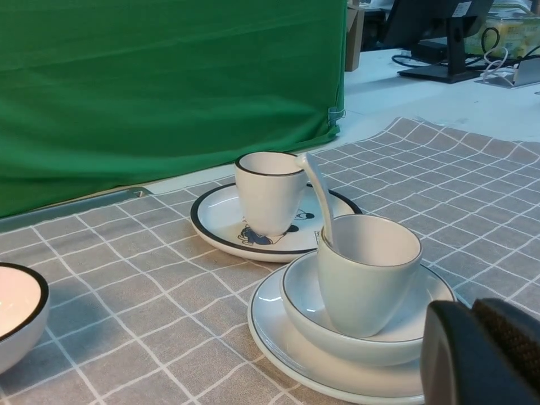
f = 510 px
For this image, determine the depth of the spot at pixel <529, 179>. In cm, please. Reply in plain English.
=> The estimated depth of the spot at pixel <529, 179> from the camera is 76.0 centimetres.
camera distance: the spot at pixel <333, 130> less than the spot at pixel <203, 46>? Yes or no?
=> no
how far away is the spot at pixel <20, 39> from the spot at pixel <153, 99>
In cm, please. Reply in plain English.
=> Straight-line distance, the spot at pixel <153, 99> to the spot at pixel <20, 39>: 17.1 centimetres.
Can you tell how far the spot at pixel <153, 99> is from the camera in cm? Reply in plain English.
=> The z-distance from the camera to the spot at pixel <153, 99> is 66.8 centimetres.
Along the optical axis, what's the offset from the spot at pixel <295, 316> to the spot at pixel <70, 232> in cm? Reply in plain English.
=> The difference in camera distance, the spot at pixel <70, 232> minus the spot at pixel <295, 316>, is 19.5 centimetres.
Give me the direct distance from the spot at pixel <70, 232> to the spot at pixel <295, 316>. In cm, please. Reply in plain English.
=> A string stretched from the spot at pixel <70, 232> to the spot at pixel <295, 316> would measure 30.6 centimetres.
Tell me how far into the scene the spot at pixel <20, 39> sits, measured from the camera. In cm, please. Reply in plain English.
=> Along the camera's viewing axis, the spot at pixel <20, 39> is 54.7 centimetres out.
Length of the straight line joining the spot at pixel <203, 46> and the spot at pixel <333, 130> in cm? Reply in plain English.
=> The spot at pixel <333, 130> lies at a distance from the spot at pixel <203, 46> of about 30.8 centimetres.
